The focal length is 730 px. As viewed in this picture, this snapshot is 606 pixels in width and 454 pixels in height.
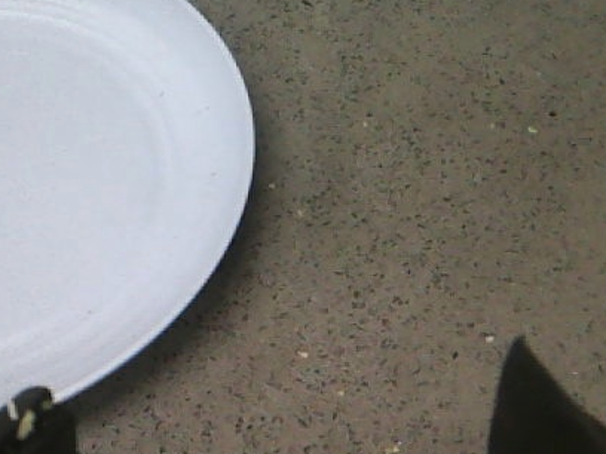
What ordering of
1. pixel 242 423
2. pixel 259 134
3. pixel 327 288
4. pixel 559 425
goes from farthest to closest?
pixel 259 134 > pixel 327 288 > pixel 242 423 > pixel 559 425

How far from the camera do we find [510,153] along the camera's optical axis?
32.0 cm

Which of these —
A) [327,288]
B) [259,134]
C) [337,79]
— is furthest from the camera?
[337,79]

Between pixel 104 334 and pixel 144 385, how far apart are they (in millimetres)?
23

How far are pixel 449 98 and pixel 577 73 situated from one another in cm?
6.5

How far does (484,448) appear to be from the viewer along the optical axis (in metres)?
0.248

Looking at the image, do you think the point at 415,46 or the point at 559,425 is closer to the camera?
the point at 559,425

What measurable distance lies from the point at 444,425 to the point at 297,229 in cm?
9.1

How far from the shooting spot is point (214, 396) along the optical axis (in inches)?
9.77

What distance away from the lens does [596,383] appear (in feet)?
0.872

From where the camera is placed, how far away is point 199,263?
0.808 feet

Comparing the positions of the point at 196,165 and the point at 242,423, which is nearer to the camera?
the point at 242,423

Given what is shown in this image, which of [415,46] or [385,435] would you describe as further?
[415,46]

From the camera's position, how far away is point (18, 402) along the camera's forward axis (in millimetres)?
103

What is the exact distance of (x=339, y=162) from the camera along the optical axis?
0.308 metres

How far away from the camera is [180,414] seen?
0.244m

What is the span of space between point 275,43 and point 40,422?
10.59 inches

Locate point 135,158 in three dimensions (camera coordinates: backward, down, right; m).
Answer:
(-0.292, -0.028, -0.067)

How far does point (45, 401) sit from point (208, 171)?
0.181 metres

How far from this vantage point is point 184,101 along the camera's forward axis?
0.982 ft

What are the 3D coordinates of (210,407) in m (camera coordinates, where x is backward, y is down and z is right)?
(-0.246, 0.061, -0.031)

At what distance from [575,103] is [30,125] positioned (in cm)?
23.9

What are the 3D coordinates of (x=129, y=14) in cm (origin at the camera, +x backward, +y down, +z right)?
(-31.4, -9.2, -7.5)
